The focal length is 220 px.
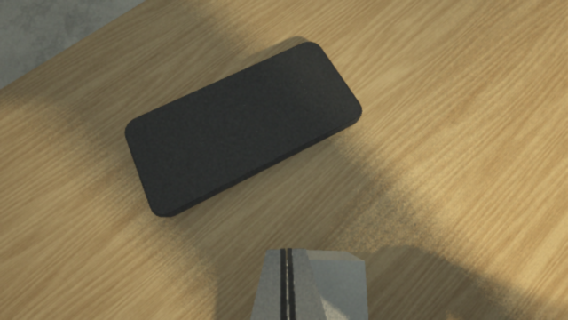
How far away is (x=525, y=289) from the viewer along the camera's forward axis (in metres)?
0.13

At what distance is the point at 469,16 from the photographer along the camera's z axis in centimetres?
18.4

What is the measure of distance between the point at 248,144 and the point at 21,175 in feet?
0.53

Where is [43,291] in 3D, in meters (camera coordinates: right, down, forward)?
(-0.146, 0.080, 0.133)

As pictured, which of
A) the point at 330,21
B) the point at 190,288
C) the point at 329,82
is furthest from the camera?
the point at 330,21

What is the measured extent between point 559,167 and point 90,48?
0.36 meters

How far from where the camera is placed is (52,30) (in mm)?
189

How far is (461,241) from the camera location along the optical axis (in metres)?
0.14

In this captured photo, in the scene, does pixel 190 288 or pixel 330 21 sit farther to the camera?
pixel 330 21

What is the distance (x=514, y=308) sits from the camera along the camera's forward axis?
127 mm

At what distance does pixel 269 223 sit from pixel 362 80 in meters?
0.13

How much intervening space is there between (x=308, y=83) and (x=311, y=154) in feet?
0.17

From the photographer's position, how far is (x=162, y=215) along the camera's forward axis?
0.14 metres

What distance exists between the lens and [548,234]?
13.8 cm

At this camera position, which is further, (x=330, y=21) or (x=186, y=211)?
(x=330, y=21)

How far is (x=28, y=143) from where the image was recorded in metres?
0.16

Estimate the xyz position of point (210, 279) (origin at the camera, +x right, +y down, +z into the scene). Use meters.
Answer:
(-0.045, 0.073, 0.134)
